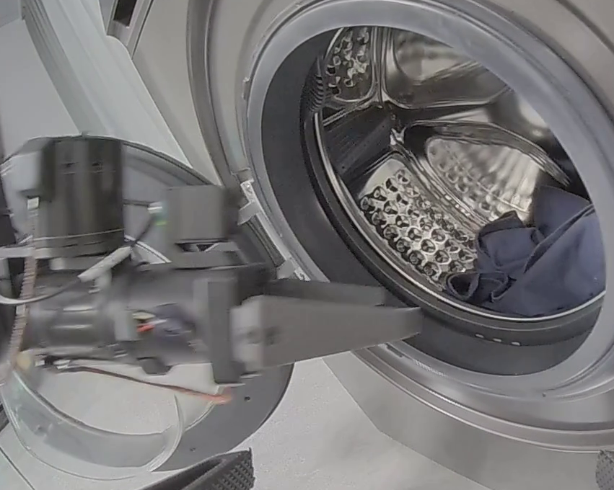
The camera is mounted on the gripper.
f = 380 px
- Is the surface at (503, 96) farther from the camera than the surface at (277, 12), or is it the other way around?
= surface at (503, 96)
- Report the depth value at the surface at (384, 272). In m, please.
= 0.413
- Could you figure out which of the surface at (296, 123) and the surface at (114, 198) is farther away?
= surface at (296, 123)
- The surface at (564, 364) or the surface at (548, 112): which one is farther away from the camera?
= surface at (564, 364)
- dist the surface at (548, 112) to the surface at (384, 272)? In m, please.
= 0.302
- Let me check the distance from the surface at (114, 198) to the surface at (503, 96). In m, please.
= 0.442
